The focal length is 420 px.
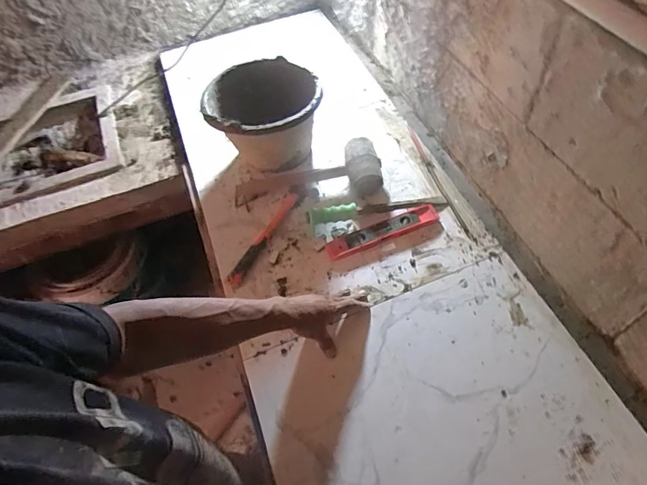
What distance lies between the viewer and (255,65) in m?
0.89

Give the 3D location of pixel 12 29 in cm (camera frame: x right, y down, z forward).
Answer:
(-78.4, -54.2, 114.7)

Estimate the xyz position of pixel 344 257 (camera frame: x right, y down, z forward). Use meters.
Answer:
(0.042, 0.027, 0.772)

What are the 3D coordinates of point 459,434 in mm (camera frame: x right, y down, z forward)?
(197, 275, 581)

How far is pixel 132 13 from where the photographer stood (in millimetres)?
1176

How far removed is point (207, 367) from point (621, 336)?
1.23 m

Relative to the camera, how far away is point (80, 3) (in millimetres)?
1135

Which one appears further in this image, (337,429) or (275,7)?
(275,7)

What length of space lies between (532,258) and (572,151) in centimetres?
23.3

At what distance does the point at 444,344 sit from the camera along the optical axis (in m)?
0.66

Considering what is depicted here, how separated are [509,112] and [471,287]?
0.30 metres

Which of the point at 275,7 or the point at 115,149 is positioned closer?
the point at 115,149

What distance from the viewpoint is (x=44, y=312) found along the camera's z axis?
1.161 feet

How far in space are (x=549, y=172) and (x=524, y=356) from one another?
0.956 feet

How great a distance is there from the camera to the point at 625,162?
0.47m

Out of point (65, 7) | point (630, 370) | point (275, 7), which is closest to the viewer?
point (630, 370)

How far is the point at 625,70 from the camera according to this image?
16.77 inches

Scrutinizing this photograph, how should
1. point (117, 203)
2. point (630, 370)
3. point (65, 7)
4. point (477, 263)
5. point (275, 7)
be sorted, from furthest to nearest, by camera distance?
1. point (275, 7)
2. point (65, 7)
3. point (117, 203)
4. point (477, 263)
5. point (630, 370)

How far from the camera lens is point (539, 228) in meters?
0.68

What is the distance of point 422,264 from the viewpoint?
2.465ft

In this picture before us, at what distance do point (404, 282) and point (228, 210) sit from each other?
39.1cm

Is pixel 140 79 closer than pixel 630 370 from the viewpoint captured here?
No

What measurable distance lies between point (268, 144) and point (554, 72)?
58.0cm
